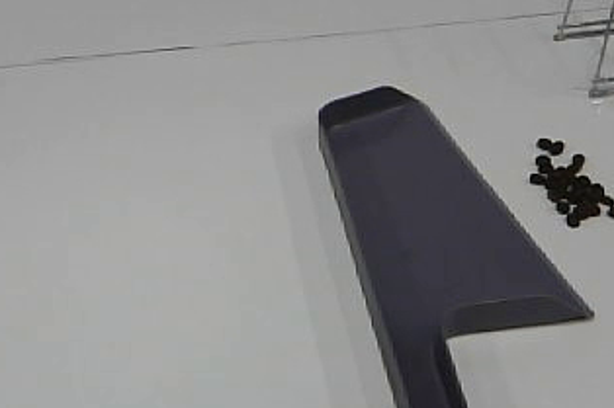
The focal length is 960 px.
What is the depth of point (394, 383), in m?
0.465
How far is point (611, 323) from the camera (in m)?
0.489
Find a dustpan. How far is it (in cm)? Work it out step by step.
Location: (444, 311)
Edges: (377, 346), (574, 288)
Apparent size = √((574 − 377)² + (346 − 288)²) = 205 px
Actual size ≈ 11.1 cm
Depth = focal length × actual size ÷ apparent size = 960 × 11.1 ÷ 205 = 52.0 cm
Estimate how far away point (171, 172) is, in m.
0.572
